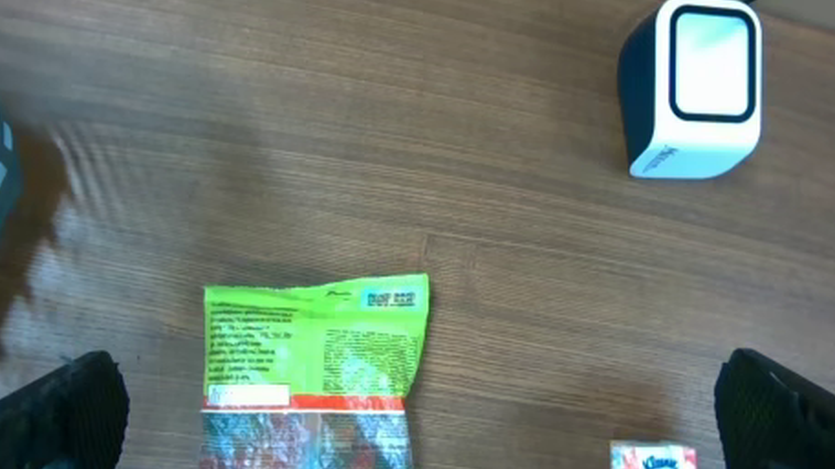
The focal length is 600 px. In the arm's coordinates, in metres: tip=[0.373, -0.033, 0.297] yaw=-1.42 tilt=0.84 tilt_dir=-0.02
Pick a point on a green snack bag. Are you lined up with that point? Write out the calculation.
Green snack bag: pixel (315, 347)
Going straight down, the gripper lands at: (330, 397)
Offset right in the picture ~ -0.011 m
Offset up in the picture ~ 0.029 m
Picture right, in the arm's axes = (cos(yaw), sin(yaw)) = (cos(-1.42), sin(-1.42)) = (0.150, -0.989)
Picture up, in the arm's axes = (-sin(yaw), cos(yaw)) = (0.989, 0.150)
Move = offset right * picture right + offset up * picture up = -0.011 * (0.150, -0.989) + 0.029 * (0.989, 0.150) = (0.027, 0.015) m
Goal = tip + move = (0.373, -0.033) + (0.027, 0.015) = (0.400, -0.018) m
Distance to move = sqrt(0.027**2 + 0.015**2) = 0.031 m
Lined up (within 0.02 m)? 0.031 >= 0.02, so no
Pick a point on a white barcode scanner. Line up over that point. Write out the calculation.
White barcode scanner: pixel (689, 59)
Going straight down, the gripper lands at: (330, 397)
Offset right in the picture ~ 0.240 m
Offset up in the picture ~ 0.231 m
Picture right, in the arm's axes = (cos(yaw), sin(yaw)) = (cos(-1.42), sin(-1.42)) = (0.150, -0.989)
Picture up, in the arm's axes = (-sin(yaw), cos(yaw)) = (0.989, 0.150)
Move = offset right * picture right + offset up * picture up = 0.240 * (0.150, -0.989) + 0.231 * (0.989, 0.150) = (0.264, -0.203) m
Goal = tip + move = (0.373, -0.033) + (0.264, -0.203) = (0.637, -0.236) m
Distance to move = sqrt(0.264**2 + (-0.203)**2) = 0.333 m
Lined up before moving (within 0.02 m)? 0.333 >= 0.02, so no
